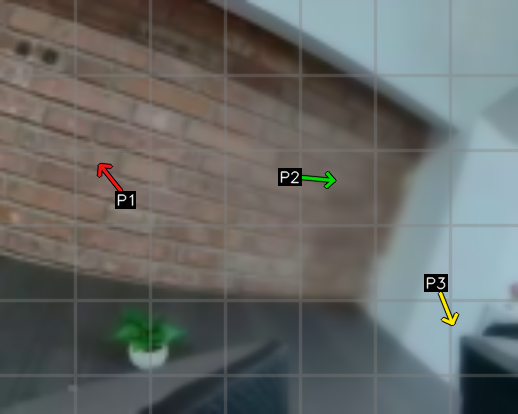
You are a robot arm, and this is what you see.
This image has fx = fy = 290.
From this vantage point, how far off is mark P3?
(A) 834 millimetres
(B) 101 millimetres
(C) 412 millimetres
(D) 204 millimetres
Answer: A
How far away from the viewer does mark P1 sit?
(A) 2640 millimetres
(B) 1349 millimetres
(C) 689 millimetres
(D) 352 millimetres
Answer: C
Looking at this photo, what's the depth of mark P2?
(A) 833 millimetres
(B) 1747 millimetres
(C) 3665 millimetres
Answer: A
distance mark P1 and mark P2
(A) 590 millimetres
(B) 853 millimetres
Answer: A
